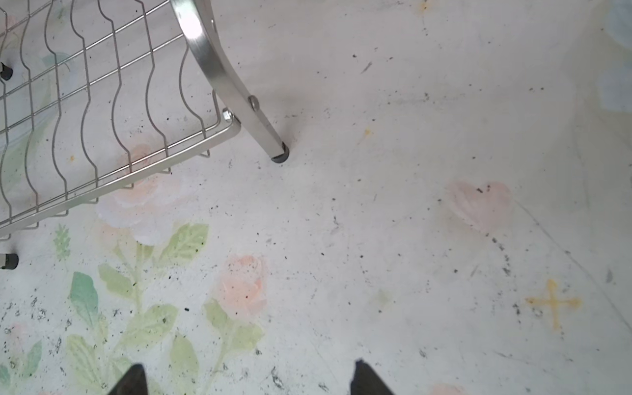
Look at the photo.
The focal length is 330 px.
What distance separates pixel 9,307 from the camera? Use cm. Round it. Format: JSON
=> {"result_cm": 29}
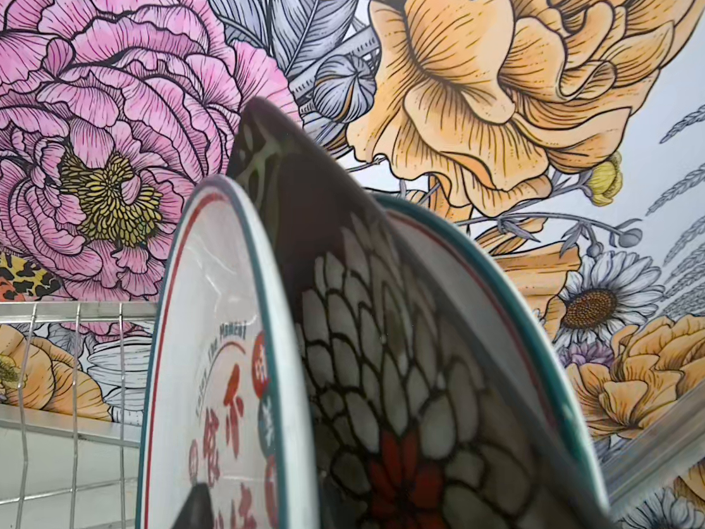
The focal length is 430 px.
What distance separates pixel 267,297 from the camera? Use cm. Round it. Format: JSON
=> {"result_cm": 9}
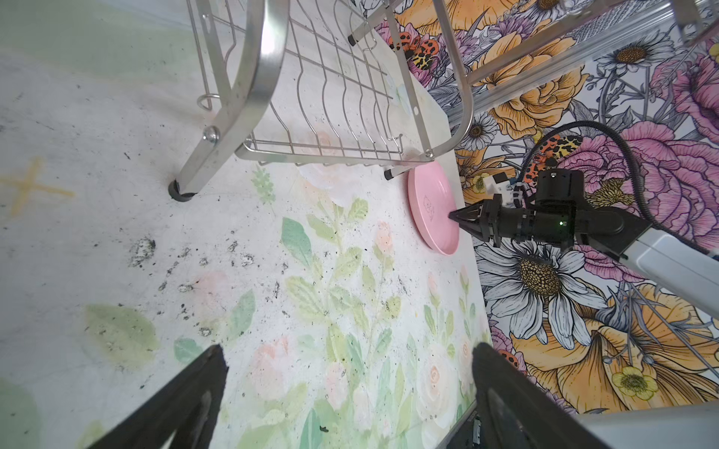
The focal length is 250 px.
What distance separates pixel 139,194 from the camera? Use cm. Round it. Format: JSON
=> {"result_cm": 17}
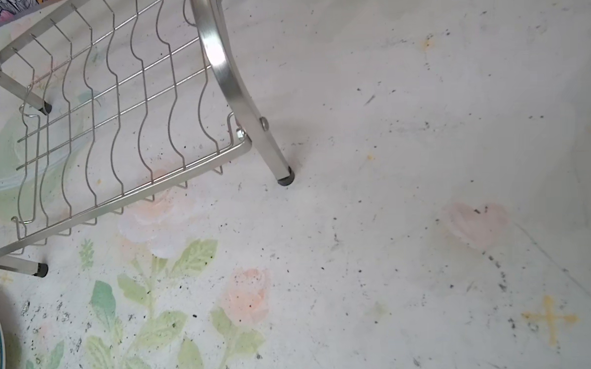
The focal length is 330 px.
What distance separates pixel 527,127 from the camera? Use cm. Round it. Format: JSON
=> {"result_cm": 28}
